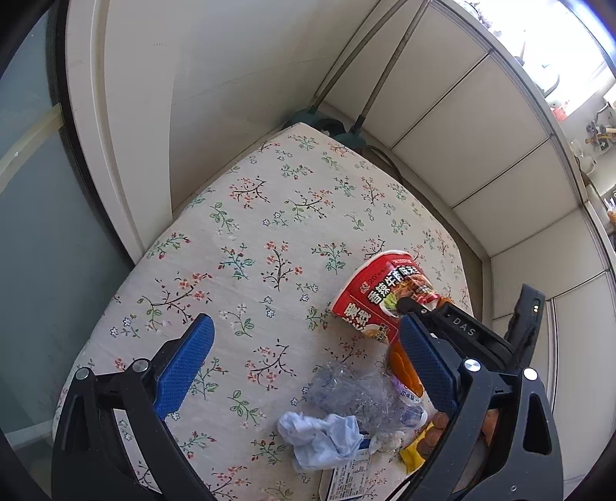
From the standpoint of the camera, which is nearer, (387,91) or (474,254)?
(387,91)

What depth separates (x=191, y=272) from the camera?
0.228m

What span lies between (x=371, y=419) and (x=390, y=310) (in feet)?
0.461

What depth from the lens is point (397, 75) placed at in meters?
0.644

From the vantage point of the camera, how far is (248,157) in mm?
333

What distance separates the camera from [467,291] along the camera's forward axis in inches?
18.36

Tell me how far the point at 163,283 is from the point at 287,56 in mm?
546

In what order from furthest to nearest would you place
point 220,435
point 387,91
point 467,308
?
point 387,91 → point 467,308 → point 220,435

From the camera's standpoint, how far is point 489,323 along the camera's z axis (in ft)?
2.726

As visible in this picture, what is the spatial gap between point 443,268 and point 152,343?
495 millimetres

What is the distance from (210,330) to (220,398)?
14.7 centimetres

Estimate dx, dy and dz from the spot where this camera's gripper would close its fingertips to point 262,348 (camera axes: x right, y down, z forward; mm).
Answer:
(-47, 66, 102)

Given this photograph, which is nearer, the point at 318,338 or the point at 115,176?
the point at 115,176

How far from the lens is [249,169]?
0.317 meters

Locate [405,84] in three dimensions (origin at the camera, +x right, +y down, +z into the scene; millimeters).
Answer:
(359, -611, 659)

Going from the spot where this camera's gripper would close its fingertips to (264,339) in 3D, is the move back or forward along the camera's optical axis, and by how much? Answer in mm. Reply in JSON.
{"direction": "forward", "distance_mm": 107}

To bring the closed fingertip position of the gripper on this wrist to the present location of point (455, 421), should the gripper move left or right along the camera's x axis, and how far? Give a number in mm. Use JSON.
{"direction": "right", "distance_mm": 39}

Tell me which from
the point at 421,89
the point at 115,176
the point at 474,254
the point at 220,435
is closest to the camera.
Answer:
the point at 115,176

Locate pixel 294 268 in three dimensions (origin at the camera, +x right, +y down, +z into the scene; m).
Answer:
(-0.016, 0.019, 0.287)

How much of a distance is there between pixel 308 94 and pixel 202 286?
786mm

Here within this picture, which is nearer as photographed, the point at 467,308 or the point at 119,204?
the point at 119,204

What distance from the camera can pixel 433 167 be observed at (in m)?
0.870

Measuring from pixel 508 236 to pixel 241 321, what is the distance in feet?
4.138

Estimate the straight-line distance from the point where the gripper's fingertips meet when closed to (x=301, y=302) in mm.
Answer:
146

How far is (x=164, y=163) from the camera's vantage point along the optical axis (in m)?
0.181

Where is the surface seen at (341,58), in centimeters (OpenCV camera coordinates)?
(12.9, -73.5, 67.3)

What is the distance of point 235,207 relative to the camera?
282mm
